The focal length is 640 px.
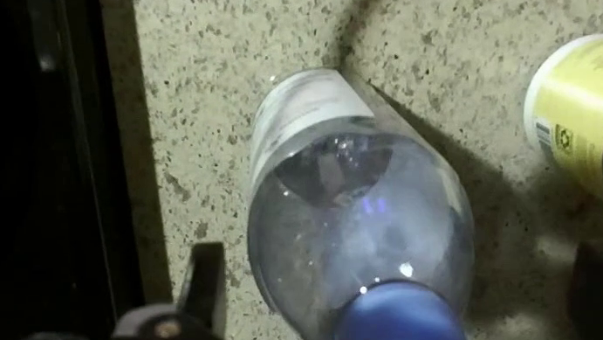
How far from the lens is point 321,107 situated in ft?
0.813

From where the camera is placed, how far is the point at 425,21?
1.238 feet

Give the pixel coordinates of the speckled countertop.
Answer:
(209, 23)

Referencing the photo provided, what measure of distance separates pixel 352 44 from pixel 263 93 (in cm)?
5.9

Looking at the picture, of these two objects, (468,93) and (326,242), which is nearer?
(326,242)

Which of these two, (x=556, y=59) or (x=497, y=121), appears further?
(x=497, y=121)

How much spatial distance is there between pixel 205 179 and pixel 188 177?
0.033 feet

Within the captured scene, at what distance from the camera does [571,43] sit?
379mm

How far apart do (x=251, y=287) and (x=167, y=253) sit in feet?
0.194

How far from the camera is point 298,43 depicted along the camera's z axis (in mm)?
375

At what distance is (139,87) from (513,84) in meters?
0.223

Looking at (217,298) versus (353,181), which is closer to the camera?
(217,298)

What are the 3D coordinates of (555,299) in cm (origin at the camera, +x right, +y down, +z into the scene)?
(17.2, 8.8, 43.4)

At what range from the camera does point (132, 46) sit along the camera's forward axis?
369mm

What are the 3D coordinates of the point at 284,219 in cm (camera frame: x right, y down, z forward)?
(-0.5, 1.5, 19.4)

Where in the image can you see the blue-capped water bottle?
(357, 197)

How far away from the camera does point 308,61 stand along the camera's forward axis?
1.242 feet

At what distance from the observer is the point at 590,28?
386mm

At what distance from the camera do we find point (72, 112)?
329 millimetres
